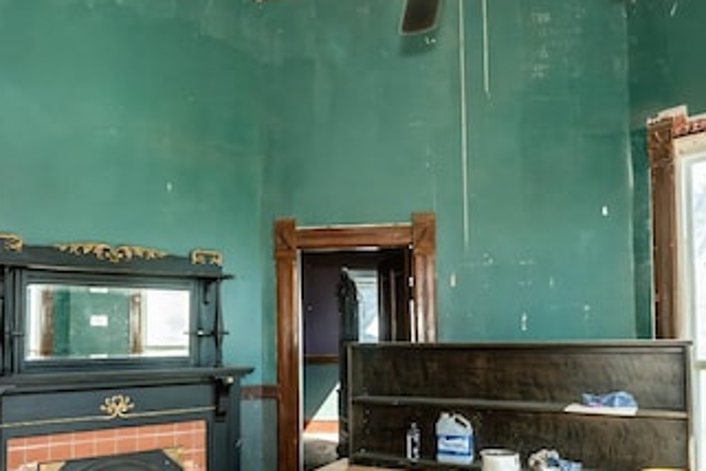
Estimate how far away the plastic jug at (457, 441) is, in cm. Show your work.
Endpoints: (454, 412), (454, 464)
Physical span ~ 29.4 cm
Apparent span = 464 - 412 = 52 px
Focal length ~ 590 px
Distance = focal length * physical span / apparent span = 590 * 29.4 / 52 = 333.6 cm
